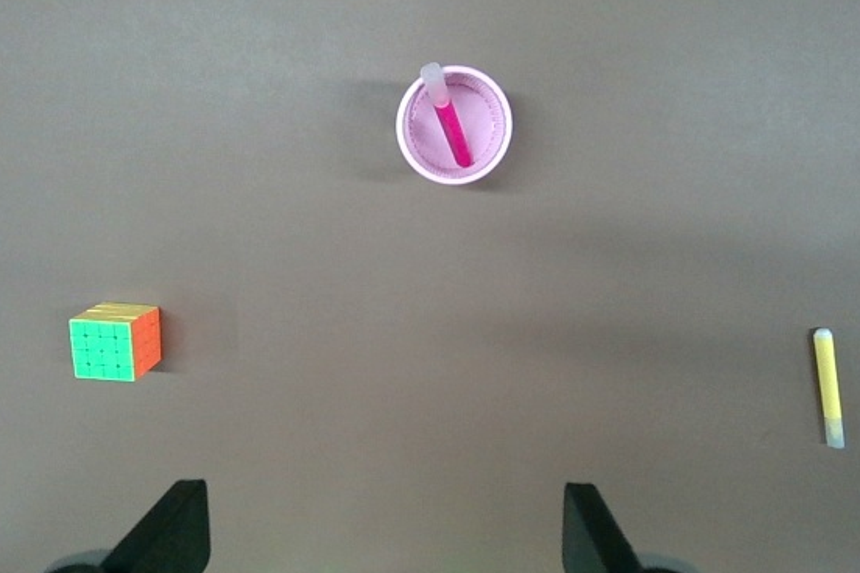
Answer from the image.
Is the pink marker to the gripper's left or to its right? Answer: right
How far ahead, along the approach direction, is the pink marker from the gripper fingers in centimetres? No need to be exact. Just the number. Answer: 30
